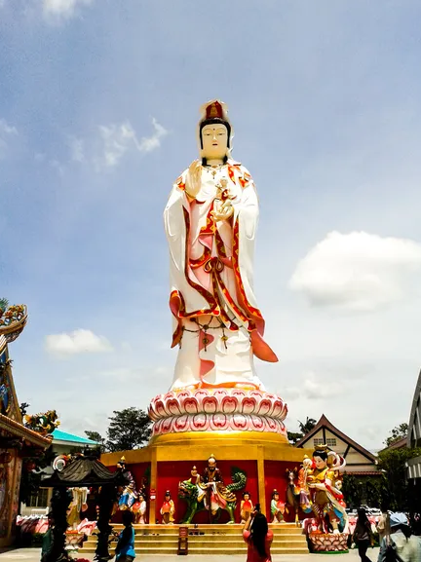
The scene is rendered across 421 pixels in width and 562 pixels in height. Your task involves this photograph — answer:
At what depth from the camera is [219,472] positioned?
41.2 ft

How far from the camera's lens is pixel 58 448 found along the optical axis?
1309 inches

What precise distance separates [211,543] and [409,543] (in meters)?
8.30

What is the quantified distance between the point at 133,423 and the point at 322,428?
1348 centimetres

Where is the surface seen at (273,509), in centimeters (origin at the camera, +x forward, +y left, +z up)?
(1255, -139, -507)

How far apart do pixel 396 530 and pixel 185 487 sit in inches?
361

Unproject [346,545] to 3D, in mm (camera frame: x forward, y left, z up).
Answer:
(11209, -2687, -5238)

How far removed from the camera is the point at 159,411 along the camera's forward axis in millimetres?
14795

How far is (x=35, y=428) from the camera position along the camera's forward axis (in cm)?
1439

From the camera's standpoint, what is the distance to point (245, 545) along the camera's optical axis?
1106 centimetres

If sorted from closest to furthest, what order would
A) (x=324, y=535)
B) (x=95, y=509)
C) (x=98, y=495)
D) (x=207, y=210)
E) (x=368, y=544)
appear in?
1. (x=98, y=495)
2. (x=368, y=544)
3. (x=324, y=535)
4. (x=95, y=509)
5. (x=207, y=210)

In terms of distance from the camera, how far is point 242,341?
50.7 feet

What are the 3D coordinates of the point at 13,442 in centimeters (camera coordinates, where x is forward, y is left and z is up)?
(1269, 442, -362)

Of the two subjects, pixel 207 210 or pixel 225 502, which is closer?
pixel 225 502

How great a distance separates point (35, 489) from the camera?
22186mm

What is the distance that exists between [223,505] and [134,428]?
2781 centimetres

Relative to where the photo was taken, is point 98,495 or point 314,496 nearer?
point 98,495

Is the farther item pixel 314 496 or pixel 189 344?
pixel 189 344

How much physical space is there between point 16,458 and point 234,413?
585cm

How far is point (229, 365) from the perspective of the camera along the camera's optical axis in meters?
15.1

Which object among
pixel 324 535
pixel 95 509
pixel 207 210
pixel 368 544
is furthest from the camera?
pixel 207 210

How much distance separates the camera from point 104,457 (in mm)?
14870

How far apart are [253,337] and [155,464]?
186 inches
